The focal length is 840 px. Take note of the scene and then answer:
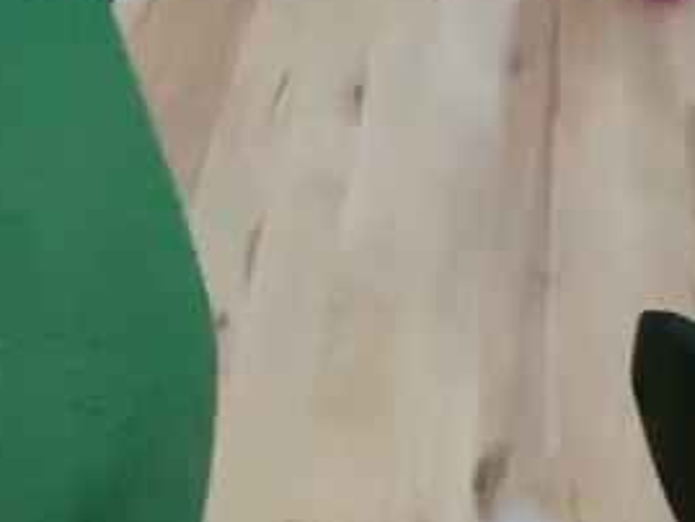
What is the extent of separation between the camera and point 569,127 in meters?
0.555

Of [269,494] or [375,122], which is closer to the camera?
[269,494]

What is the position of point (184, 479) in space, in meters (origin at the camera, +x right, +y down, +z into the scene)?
(-0.017, 0.023, 0.091)

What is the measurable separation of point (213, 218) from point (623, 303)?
246mm

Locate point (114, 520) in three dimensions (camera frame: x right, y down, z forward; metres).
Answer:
(-0.020, 0.022, 0.072)

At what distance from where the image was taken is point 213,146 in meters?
0.526

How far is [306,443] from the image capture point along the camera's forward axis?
43.3 cm

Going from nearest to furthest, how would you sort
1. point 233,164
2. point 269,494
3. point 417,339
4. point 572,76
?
1. point 269,494
2. point 417,339
3. point 233,164
4. point 572,76

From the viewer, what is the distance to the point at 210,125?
1.750 ft

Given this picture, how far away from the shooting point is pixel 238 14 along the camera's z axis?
587 millimetres

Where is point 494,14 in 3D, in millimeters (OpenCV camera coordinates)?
(108, -182, 606)

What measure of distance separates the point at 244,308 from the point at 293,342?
0.112 feet

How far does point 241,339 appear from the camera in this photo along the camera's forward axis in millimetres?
460

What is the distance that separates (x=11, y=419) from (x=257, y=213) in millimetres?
435

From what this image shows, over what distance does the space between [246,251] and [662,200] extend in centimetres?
26.4

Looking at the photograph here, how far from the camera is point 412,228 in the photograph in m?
0.505

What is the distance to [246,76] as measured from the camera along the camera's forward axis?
558 mm

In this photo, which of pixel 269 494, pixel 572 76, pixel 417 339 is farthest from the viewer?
pixel 572 76

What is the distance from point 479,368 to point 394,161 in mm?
145

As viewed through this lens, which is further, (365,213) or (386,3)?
(386,3)

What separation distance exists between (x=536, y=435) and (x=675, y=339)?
363mm

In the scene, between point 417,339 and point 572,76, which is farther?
point 572,76

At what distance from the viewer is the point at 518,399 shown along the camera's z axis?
17.89 inches
